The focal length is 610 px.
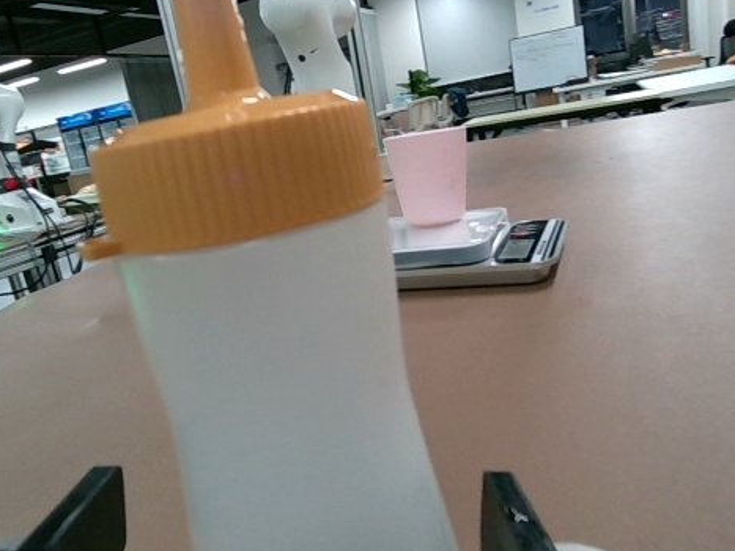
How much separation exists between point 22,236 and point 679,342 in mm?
1563

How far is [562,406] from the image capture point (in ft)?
0.975

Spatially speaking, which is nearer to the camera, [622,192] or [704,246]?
[704,246]

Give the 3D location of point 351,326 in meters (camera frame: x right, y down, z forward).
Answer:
(-0.002, 0.008, 0.092)

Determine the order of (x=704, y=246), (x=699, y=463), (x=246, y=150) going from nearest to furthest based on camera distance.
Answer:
1. (x=246, y=150)
2. (x=699, y=463)
3. (x=704, y=246)

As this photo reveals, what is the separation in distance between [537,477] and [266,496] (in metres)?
0.181

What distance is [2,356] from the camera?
0.539m

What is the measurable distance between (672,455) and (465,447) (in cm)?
8.4

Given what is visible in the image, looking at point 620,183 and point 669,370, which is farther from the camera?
point 620,183

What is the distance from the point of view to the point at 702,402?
280mm

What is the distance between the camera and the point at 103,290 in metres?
0.719

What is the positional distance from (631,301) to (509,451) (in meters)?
0.188

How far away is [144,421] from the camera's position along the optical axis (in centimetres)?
36.0

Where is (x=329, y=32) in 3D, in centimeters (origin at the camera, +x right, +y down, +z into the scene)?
(-6.9, -43.9, 108.4)

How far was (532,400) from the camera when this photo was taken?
1.012 ft

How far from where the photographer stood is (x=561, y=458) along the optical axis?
0.259 meters

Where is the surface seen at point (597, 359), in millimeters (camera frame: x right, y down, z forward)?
(126, 46, 338)

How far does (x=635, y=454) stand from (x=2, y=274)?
1498 mm

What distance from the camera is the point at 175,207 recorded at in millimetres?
77

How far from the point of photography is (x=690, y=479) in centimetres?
23.3

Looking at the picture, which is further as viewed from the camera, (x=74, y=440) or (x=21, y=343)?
(x=21, y=343)

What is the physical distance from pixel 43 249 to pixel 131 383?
1.239 metres

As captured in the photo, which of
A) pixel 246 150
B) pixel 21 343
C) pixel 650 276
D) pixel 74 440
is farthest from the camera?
pixel 21 343
